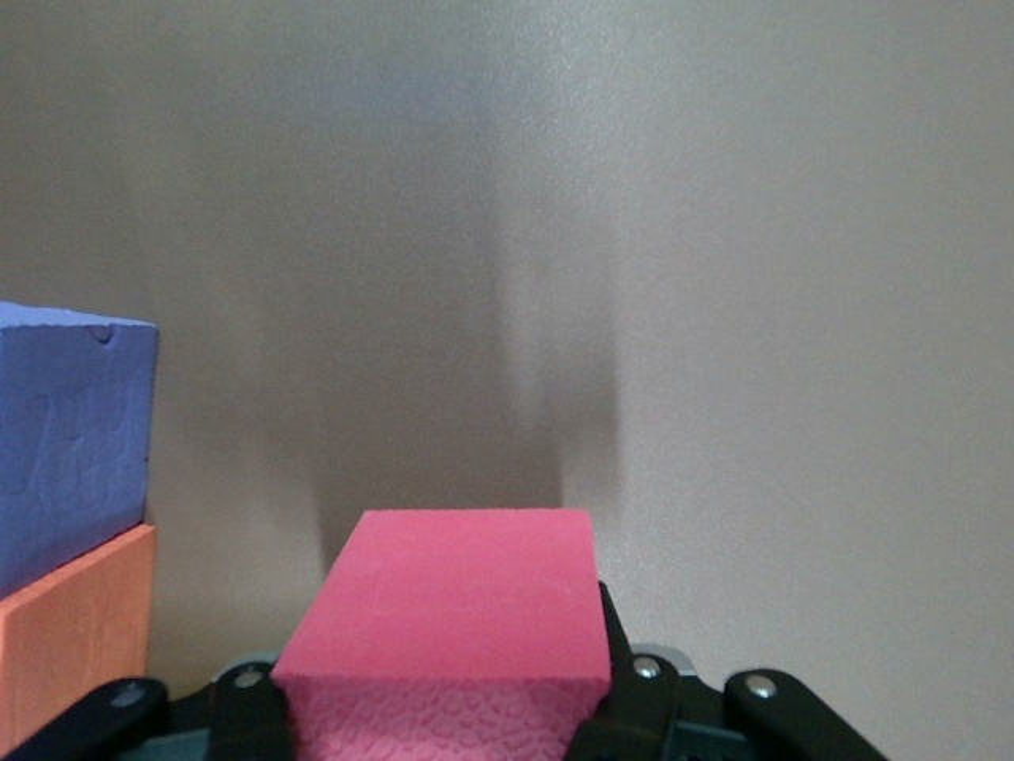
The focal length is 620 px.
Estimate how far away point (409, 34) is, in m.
0.174
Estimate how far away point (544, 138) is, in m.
0.178
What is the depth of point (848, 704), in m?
0.195
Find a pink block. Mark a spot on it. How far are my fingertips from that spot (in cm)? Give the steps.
Where the fingertips would meet: at (470, 606), depth ≈ 16.4 cm
Pink block: at (449, 641), depth ≈ 11.7 cm
Forward = object depth - fingertip depth = 11.7 - 16.4 = -4.7 cm
Right of the fingertips ≈ -0.1 cm
Down from the fingertips ≈ -1.0 cm
Total distance = √(forward² + right² + down²) = √((-4.7)² + (-0.1)² + (-1.0)²) = 4.8 cm
